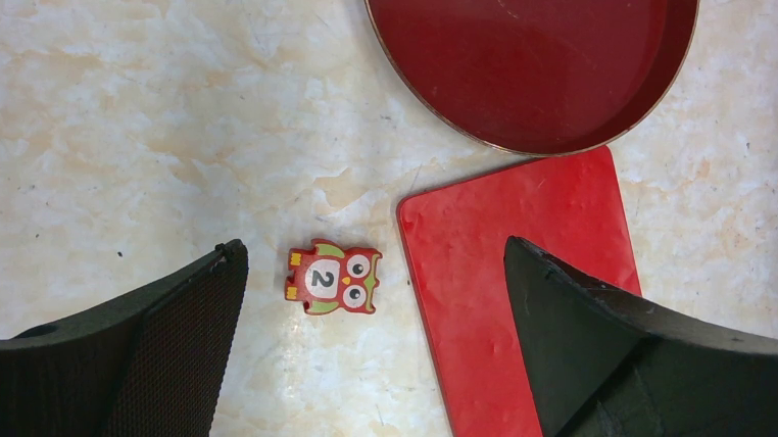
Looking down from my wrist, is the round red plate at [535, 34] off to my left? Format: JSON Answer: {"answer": false}
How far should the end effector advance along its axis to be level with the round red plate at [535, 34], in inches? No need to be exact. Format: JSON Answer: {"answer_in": 10}
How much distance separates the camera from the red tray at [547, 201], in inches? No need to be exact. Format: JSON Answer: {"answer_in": 15}
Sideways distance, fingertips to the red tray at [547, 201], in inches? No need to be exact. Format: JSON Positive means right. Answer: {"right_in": 6}
